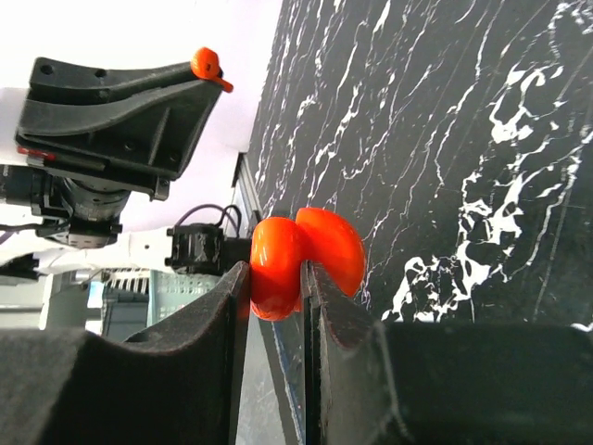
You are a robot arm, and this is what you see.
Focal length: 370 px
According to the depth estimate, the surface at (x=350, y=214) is 0.358 m from the camera.
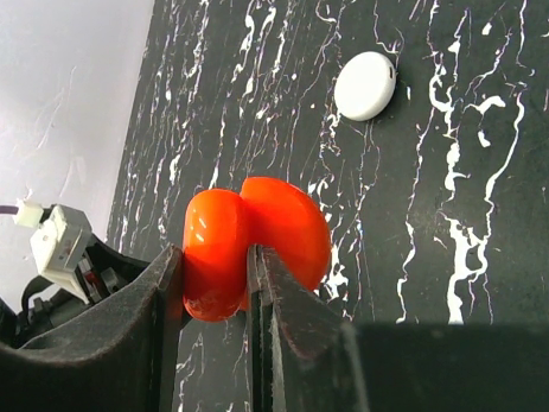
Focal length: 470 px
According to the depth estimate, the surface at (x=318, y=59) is 0.410 m from the camera.
